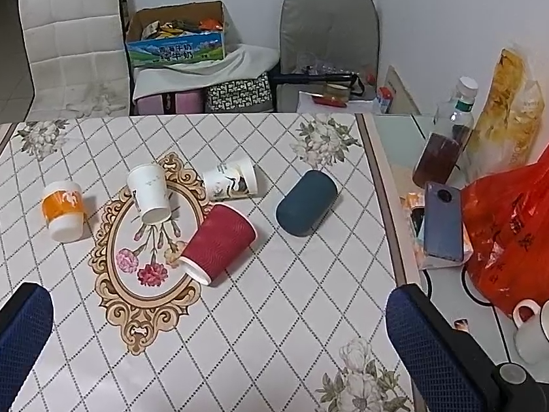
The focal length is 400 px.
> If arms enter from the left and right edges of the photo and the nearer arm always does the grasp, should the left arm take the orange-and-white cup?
Yes.
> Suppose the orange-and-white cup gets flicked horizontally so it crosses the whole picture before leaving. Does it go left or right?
Right.
